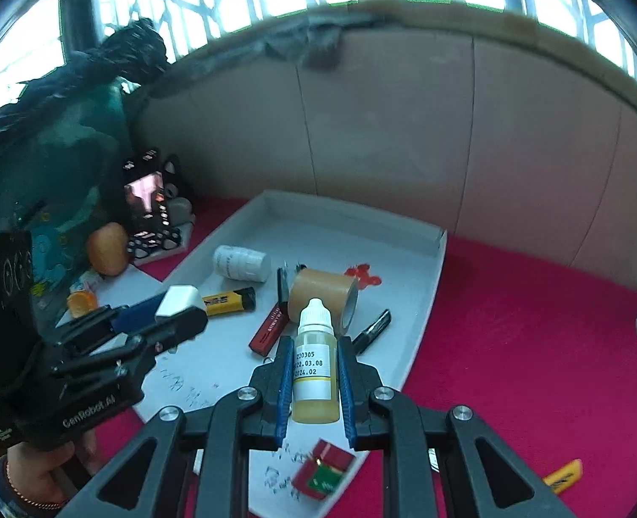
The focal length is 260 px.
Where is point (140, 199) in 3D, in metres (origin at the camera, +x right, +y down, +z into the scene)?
(-0.275, -0.097, 0.331)

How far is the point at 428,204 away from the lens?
0.991 feet

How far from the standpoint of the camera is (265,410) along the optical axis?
7.2cm

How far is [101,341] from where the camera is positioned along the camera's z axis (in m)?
0.137

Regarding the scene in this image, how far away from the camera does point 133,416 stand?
0.585 ft

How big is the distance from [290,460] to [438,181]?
317 mm

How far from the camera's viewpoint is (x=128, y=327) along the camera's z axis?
0.151 metres

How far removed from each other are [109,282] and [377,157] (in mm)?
446

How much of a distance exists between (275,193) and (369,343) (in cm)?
23.6

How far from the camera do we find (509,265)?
0.851ft

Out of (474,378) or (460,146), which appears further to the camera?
(460,146)

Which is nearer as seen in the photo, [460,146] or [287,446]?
[287,446]

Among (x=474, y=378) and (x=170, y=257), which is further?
(x=170, y=257)

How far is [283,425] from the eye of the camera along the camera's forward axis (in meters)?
0.069

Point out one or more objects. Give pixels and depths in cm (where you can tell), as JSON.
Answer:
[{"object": "yellow lighter", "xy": [228, 303], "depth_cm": 25.6}, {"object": "brown tape roll", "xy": [322, 292]}, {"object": "stand", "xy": [148, 201], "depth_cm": 33.3}, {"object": "black pen", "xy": [372, 326], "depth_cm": 22.2}, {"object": "white pill bottle", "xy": [242, 263], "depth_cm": 26.9}, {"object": "orange lighter", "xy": [563, 477]}]

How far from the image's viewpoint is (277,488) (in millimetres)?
136

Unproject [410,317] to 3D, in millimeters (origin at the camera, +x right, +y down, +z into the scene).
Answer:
(88, 55, 233)

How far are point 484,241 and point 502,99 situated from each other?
184 millimetres
